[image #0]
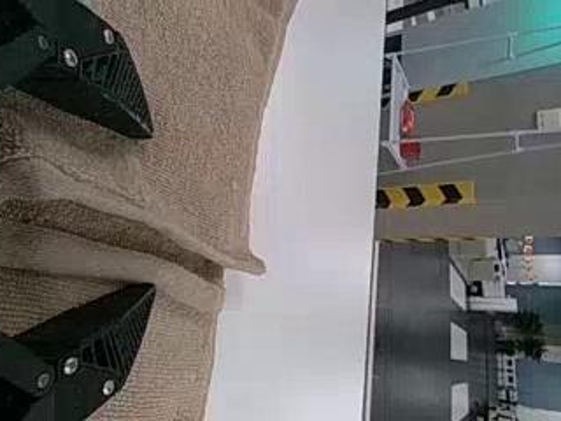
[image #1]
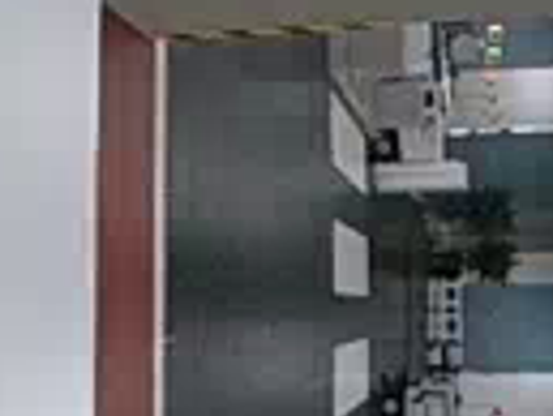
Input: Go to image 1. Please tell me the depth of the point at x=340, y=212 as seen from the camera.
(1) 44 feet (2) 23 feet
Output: 2
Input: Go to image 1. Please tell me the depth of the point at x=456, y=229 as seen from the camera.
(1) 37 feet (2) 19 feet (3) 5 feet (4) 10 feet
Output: 1
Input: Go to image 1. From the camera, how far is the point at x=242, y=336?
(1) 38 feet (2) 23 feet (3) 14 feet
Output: 3
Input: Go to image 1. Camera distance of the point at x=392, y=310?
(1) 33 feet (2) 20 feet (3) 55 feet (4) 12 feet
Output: 1
